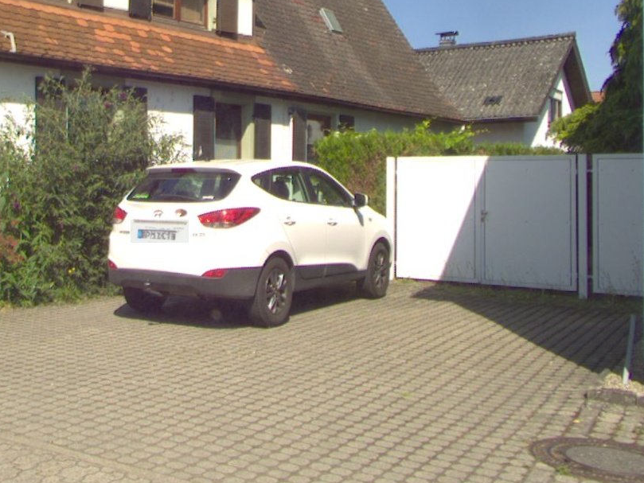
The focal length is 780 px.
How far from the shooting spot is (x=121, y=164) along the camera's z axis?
1000 cm

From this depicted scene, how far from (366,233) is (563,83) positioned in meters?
20.3

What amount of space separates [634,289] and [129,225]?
6834 mm

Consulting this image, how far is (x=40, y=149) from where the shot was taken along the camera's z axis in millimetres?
10112

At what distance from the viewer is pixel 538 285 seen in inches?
465

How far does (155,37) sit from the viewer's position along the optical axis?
42.4ft

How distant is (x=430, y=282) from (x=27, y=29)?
7.01 m

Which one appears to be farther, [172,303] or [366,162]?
[366,162]

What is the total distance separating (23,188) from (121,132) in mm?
1500

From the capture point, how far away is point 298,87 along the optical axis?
15.2 m

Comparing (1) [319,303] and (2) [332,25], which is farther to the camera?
(2) [332,25]

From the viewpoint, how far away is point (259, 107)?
1450cm

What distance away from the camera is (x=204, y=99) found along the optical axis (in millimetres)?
13232

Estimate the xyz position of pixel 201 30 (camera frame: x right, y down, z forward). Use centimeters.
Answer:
(-221, -375, 1415)

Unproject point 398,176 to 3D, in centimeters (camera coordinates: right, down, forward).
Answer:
(114, -99, 1265)

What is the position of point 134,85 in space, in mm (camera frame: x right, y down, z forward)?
(-2938, -2371, 12047)

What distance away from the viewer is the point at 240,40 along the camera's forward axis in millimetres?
15010

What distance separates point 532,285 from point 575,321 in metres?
2.43

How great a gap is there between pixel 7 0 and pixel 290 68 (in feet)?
21.2

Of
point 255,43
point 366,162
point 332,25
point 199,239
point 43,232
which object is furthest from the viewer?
point 332,25

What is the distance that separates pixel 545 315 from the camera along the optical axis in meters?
9.72

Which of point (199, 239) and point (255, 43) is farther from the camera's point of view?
point (255, 43)

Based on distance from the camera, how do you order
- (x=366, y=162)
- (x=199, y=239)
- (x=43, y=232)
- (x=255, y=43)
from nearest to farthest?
(x=199, y=239)
(x=43, y=232)
(x=366, y=162)
(x=255, y=43)
